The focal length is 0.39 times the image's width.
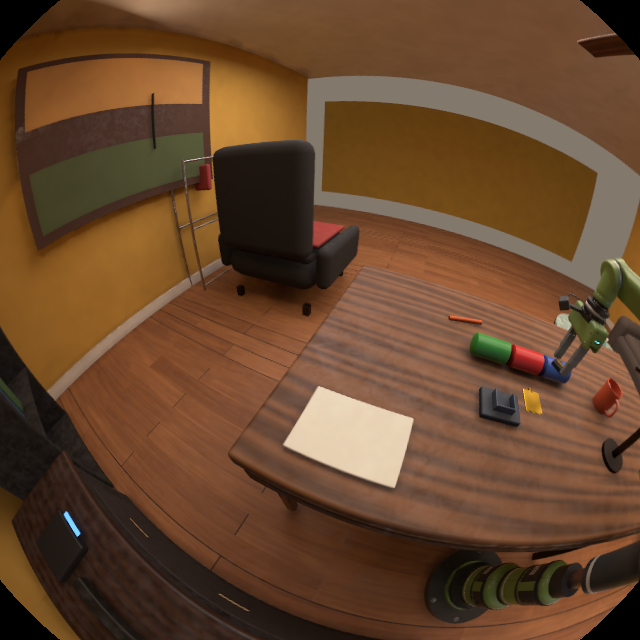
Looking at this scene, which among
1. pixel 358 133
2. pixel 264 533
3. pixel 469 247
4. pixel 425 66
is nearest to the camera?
pixel 264 533

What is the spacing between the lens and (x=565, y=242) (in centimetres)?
450.9

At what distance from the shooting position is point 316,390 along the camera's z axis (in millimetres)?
520

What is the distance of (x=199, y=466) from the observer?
102.7 centimetres

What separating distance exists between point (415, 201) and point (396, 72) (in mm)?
4418

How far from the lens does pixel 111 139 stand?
97.0cm

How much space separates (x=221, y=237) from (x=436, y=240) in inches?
141.32

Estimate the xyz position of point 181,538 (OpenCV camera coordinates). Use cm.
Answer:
(-64.3, 101.4, 70.4)

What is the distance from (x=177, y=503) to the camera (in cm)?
84.3

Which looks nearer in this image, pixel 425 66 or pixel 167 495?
pixel 167 495

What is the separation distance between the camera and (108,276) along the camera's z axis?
1.48 meters

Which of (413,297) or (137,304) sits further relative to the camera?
(137,304)

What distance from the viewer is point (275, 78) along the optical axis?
7.138ft

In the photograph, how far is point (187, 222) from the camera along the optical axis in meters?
2.10

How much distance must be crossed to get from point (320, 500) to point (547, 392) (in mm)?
691

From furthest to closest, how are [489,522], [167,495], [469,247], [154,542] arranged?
1. [469,247]
2. [167,495]
3. [154,542]
4. [489,522]

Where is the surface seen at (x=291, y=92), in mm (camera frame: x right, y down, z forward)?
(-423, -3374, 2577)

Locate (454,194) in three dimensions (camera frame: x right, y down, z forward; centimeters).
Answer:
(373.8, -348.8, 559.9)

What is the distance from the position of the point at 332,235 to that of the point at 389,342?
1529 millimetres

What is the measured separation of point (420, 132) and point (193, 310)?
273.13 inches

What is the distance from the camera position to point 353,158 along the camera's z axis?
6.21 m

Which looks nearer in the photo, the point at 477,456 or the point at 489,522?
the point at 489,522

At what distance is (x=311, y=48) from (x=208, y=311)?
3.22 m
